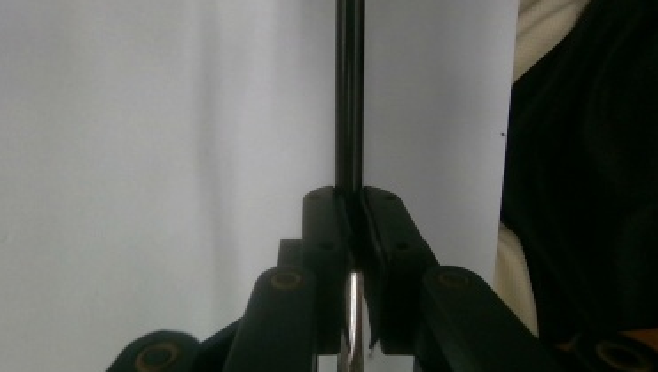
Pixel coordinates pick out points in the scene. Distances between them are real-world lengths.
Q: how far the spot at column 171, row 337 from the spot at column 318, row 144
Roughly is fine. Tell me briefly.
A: About 13 centimeters, straight-line.
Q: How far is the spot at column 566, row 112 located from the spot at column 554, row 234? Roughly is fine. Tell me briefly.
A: About 8 centimeters.
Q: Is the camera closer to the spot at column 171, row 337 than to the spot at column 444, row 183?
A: Yes
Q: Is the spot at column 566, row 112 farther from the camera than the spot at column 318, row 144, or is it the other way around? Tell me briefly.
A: That would be the spot at column 566, row 112.
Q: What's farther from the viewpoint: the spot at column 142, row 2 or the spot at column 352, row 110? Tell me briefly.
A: The spot at column 142, row 2 sits farther back.
